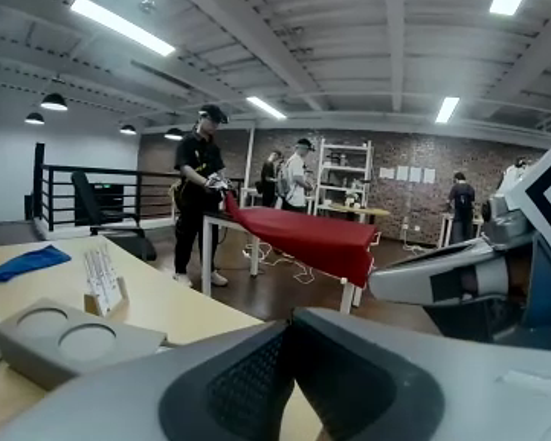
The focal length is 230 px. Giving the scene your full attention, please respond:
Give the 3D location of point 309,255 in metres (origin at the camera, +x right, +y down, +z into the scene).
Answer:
(0.182, 0.194, 1.251)

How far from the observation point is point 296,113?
184.77 inches

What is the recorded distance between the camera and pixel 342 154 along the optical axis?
4450mm

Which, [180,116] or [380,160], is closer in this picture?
[380,160]

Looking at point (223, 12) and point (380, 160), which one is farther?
point (380, 160)

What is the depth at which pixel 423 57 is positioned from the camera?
2239 mm

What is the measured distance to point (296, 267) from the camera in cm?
277.2

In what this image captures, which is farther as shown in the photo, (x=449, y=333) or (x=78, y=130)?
(x=78, y=130)

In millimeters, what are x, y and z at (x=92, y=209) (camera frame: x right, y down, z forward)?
(-1241, -50, 1355)

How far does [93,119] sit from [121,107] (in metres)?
0.70

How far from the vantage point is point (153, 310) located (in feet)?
1.48

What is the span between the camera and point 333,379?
80 millimetres

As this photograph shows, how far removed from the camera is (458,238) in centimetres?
344.4

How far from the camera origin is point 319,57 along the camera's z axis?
286.0cm

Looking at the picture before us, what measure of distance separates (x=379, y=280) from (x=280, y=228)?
1200mm

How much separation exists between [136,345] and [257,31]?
116.88 inches

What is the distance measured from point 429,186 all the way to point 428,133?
109.1 cm
